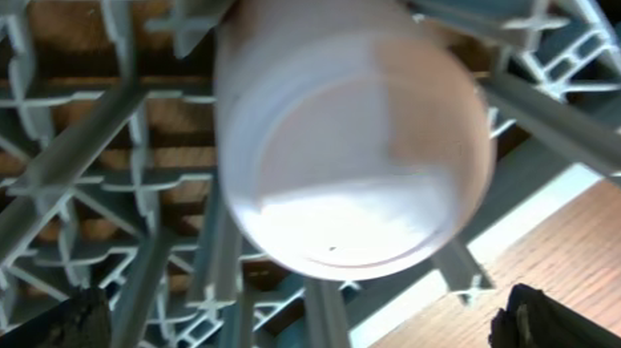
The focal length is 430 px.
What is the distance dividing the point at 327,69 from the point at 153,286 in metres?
0.141

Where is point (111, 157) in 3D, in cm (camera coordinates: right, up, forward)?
(-8.9, 0.7, 18.9)

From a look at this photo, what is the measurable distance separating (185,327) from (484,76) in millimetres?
189

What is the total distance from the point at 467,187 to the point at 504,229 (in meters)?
0.124

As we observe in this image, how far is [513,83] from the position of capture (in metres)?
0.169

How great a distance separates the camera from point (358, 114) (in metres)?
0.082

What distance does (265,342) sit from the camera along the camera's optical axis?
0.236 metres

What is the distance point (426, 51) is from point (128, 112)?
11.2cm

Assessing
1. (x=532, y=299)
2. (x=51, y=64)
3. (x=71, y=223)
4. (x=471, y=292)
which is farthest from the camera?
(x=71, y=223)

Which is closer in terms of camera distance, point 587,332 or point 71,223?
point 587,332

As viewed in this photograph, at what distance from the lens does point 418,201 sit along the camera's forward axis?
3.47 inches

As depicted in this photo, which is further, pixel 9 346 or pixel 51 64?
pixel 51 64

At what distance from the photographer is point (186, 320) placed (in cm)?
22.0

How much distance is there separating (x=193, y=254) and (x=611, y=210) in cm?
22.5

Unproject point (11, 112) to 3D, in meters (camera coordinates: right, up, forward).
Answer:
(-0.123, 0.025, 0.172)

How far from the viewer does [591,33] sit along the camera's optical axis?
17.3 centimetres

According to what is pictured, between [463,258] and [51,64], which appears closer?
[463,258]

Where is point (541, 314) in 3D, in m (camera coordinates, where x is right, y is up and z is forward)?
(0.042, -0.026, 0.080)

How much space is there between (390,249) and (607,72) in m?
0.156

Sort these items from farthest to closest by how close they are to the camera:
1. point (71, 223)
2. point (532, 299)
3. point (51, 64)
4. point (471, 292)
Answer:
point (71, 223) → point (51, 64) → point (471, 292) → point (532, 299)

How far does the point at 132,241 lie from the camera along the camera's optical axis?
0.202 metres

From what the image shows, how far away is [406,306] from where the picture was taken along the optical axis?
19.9 centimetres

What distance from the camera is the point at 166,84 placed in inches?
6.82
